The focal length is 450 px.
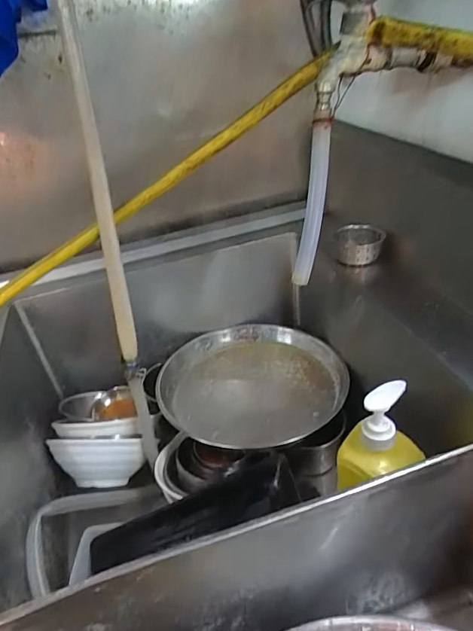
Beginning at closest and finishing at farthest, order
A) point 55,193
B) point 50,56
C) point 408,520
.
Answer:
point 408,520, point 50,56, point 55,193

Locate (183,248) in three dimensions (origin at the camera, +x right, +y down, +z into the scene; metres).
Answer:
(-0.097, -0.122, 0.824)

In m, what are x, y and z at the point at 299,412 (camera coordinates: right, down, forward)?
(0.104, 0.160, 0.742)

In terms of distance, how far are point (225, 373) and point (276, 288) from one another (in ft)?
0.605

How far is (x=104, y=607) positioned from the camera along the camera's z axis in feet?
1.203

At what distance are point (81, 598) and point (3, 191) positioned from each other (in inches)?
25.61

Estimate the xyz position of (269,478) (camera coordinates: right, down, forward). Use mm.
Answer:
(41, 202, 557)

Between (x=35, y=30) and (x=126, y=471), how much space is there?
642 mm

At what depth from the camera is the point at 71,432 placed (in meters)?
0.665

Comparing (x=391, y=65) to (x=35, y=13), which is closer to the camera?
(x=391, y=65)

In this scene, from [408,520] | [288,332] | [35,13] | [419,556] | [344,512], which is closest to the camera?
[344,512]

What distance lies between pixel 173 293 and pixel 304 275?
377 mm

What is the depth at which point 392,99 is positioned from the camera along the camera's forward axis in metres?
0.660

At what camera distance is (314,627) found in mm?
416

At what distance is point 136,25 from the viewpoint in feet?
2.290

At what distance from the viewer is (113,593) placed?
1.174ft

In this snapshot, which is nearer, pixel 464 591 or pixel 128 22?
pixel 464 591

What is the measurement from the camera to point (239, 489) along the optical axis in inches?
22.27

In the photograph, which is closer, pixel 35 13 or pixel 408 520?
pixel 408 520

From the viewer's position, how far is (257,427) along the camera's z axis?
0.724m

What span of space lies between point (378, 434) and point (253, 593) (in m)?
0.196

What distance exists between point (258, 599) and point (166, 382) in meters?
0.399

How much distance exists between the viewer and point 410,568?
0.500 meters
